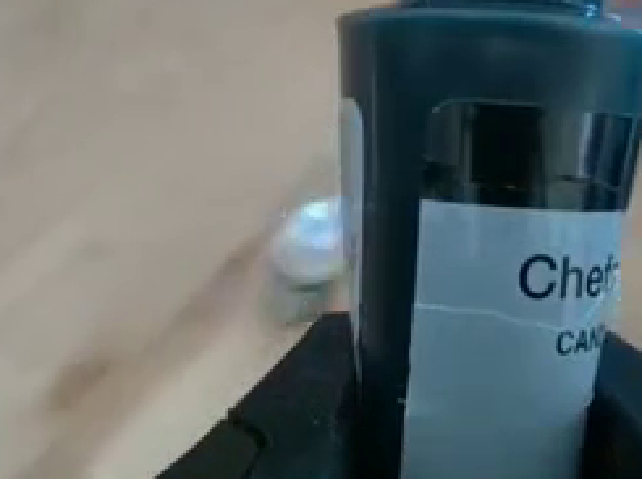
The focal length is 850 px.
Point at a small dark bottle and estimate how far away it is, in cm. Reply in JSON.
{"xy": [493, 77], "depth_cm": 7.1}
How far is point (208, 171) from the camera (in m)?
0.275
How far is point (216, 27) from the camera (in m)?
0.307
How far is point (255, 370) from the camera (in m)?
0.244
